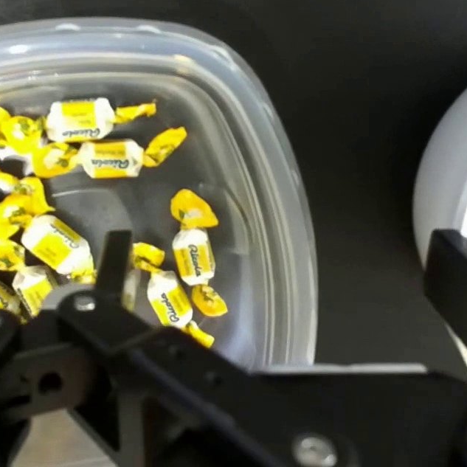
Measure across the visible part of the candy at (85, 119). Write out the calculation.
True size ≈ 4.2 cm
Endpoints: (45, 123), (153, 114)
Size in pixels = √((153 - 45)² + (123 - 114)²) = 108 px
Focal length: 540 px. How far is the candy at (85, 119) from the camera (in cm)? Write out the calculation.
Depth = focal length × true size / size in pixels = 540 × 4.2 / 108 = 21.0 cm
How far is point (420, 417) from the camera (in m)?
0.087
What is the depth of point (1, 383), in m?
0.098
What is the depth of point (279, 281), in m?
0.211
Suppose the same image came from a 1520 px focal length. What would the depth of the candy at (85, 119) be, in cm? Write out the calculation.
Depth = focal length × true size / size in pixels = 1520 × 4.2 / 108 = 59.1 cm
